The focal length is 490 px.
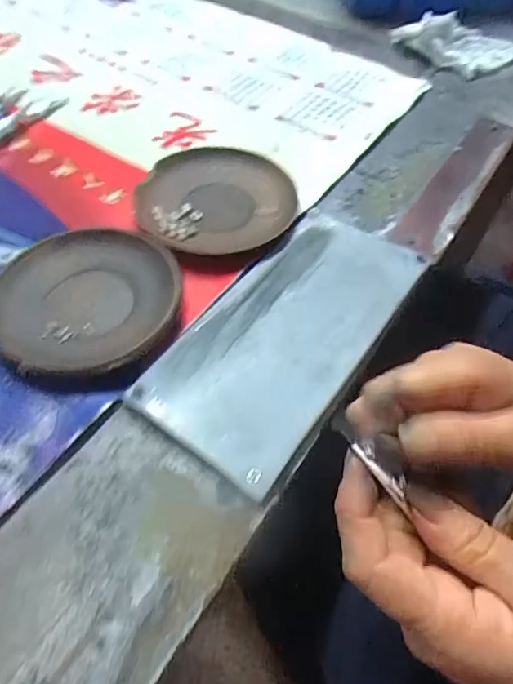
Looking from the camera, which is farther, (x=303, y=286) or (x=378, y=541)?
(x=303, y=286)

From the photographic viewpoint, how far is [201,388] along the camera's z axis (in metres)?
0.272

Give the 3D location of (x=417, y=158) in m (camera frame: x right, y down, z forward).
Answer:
(0.134, -0.153, 0.413)

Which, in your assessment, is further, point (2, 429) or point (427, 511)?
point (2, 429)

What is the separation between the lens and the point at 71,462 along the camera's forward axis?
0.255 meters

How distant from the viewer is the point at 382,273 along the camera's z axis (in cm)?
33.2

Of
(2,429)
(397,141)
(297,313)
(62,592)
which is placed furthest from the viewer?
(397,141)

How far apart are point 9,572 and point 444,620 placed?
0.603 feet

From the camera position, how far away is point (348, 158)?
1.459 feet

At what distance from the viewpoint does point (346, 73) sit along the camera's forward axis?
0.496 meters

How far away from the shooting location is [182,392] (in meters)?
0.271

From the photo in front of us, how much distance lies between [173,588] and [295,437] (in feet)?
0.303

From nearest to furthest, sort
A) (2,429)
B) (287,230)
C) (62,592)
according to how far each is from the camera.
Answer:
(62,592) → (2,429) → (287,230)

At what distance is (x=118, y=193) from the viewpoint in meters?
0.374

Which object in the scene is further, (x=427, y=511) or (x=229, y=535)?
(x=229, y=535)

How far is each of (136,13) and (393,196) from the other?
1.359 ft

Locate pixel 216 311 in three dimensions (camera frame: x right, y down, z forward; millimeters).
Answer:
(-25, -19, 304)

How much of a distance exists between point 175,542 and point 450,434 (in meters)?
0.136

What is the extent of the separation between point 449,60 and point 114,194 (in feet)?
1.244

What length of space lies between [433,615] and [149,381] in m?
0.173

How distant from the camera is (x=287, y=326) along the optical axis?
0.302m

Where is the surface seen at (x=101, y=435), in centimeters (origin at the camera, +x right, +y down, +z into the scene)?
(-8.2, 5.0, 26.2)

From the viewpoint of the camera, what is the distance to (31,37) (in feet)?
1.907
